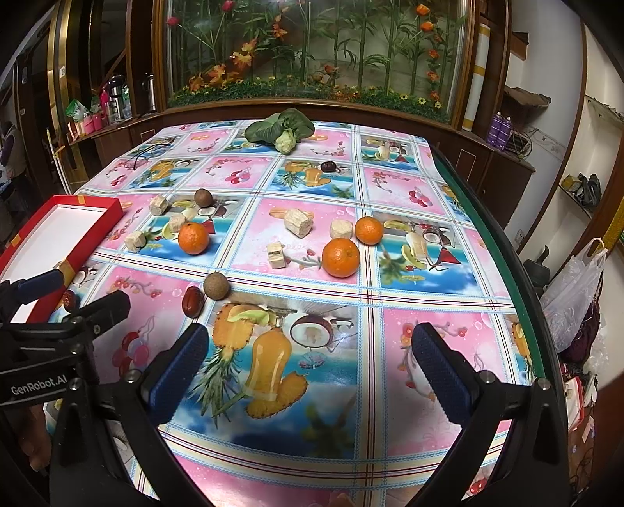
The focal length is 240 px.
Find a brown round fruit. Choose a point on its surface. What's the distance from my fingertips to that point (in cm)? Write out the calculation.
Where the fingertips would meet: pixel (311, 323), depth ≈ 12.9 cm
Brown round fruit: pixel (217, 285), depth ≈ 18.6 cm
Ahead = object depth − fingertip depth = 18.6 − 12.9 = 5.7 cm
Right of the fingertips ≈ -7.7 cm
Down from the fingertips ≈ -1.3 cm
Distance = √(ahead² + right² + down²) = √(5.7² + (-7.7)² + (-1.3)²) = 9.7 cm
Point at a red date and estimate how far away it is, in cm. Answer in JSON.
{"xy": [192, 302], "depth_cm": 17.6}
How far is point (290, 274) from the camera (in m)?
0.221
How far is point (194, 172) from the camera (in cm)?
36.9
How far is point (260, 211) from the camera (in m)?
0.290
